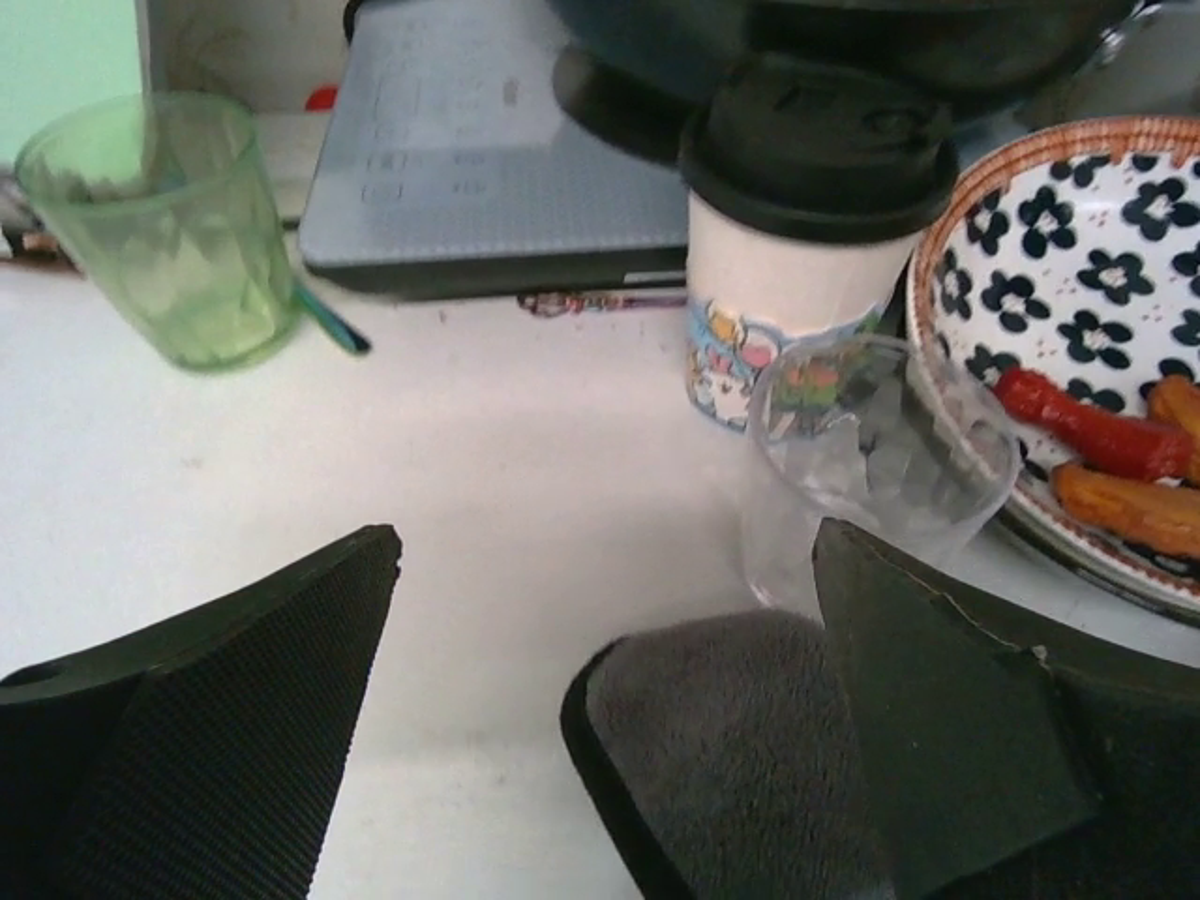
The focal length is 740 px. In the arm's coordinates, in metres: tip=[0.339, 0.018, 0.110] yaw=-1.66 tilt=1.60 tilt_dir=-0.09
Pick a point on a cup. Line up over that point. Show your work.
Cup: pixel (173, 239)
Spot straight below the gripper: (587, 689)
Offset right in the picture ~ -0.150 m
Offset up in the picture ~ 0.145 m
Picture right, in the arm's axes = (cos(yaw), sin(yaw)) = (cos(-1.66), sin(-1.66)) = (-0.089, -0.996)
Picture up, in the arm's axes = (-sin(yaw), cos(yaw)) = (0.996, -0.089)
Move = offset right * picture right + offset up * picture up = -0.150 * (-0.089, -0.996) + 0.145 * (0.996, -0.089) = (0.158, 0.136) m
New position = tip + move = (0.339, 0.018) + (0.158, 0.136) = (0.497, 0.154) m
Length of the move = sqrt(0.158**2 + 0.136**2) = 0.208 m
Already lined up (within 0.02 m)? 0.208 >= 0.02, so no
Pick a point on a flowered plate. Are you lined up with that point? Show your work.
Flowered plate: pixel (1056, 267)
Spot straight below the gripper: (587, 689)
Offset right in the picture ~ 0.191 m
Offset up in the picture ~ 0.173 m
Picture right, in the arm's axes = (cos(yaw), sin(yaw)) = (cos(-1.66), sin(-1.66)) = (-0.089, -0.996)
Picture up, in the arm's axes = (-sin(yaw), cos(yaw)) = (0.996, -0.089)
Move = offset right * picture right + offset up * picture up = 0.191 * (-0.089, -0.996) + 0.173 * (0.996, -0.089) = (0.155, -0.206) m
New position = tip + move = (0.339, 0.018) + (0.155, -0.206) = (0.494, -0.188) m
Length of the move = sqrt(0.155**2 + (-0.206)**2) = 0.258 m
Lined up (within 0.02 m)? 0.258 >= 0.02, so no
